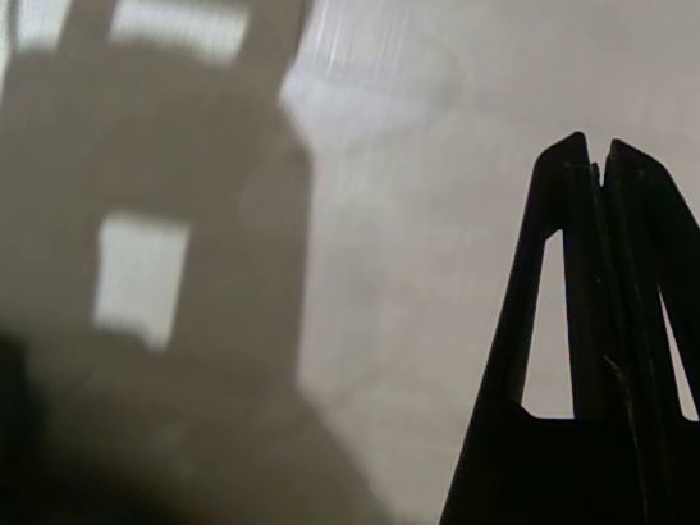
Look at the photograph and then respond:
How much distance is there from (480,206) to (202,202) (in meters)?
0.160

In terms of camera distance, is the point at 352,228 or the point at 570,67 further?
the point at 352,228

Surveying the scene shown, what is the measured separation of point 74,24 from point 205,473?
0.278 metres

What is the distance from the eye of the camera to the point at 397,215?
1.562ft

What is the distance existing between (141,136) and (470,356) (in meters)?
0.226

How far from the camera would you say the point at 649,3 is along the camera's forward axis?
0.406 m

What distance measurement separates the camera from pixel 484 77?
440 mm

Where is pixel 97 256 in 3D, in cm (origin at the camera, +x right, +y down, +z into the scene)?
(-14.3, -0.5, 52.7)

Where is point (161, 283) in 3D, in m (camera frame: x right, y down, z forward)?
(-0.107, 0.011, 0.523)

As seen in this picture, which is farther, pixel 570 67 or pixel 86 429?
pixel 86 429

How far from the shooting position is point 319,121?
471 millimetres

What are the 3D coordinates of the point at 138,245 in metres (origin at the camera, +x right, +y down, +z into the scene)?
(-0.119, -0.011, 0.519)

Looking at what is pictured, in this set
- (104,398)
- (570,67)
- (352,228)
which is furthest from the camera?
(104,398)

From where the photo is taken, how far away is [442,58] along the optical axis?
1.453 feet

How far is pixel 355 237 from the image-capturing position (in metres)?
0.486

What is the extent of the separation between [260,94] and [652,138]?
0.219m

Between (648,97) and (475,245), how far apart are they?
0.128m

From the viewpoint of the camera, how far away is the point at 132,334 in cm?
53.7

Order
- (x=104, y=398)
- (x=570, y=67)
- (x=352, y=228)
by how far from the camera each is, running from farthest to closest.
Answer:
(x=104, y=398), (x=352, y=228), (x=570, y=67)

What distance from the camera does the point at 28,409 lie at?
556mm

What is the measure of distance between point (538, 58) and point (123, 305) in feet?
0.938

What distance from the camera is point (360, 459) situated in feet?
1.732
